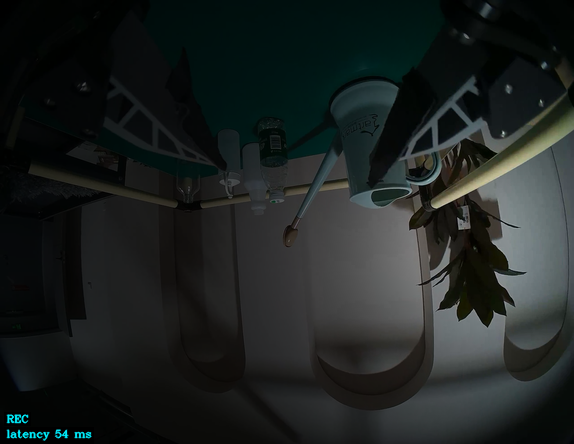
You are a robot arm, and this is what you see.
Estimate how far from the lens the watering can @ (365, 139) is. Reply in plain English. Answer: From the viewpoint of this photo, the watering can @ (365, 139) is 0.36m away.
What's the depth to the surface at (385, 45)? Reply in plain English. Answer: The camera sees the surface at (385, 45) at a depth of 0.29m.
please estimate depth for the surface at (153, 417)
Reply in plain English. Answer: The surface at (153, 417) is at a depth of 1.85m.
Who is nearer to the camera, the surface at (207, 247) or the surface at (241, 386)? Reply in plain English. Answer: Looking at the surface at (207, 247) and the surface at (241, 386), what sits nearer the lens is the surface at (241, 386).
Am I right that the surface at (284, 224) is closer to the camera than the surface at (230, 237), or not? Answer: yes
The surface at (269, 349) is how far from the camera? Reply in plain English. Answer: As far as I can tell, the surface at (269, 349) is 1.53m from the camera.
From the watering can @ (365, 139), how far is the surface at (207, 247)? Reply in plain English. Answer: Between the watering can @ (365, 139) and the surface at (207, 247), the distance is 1.89m.
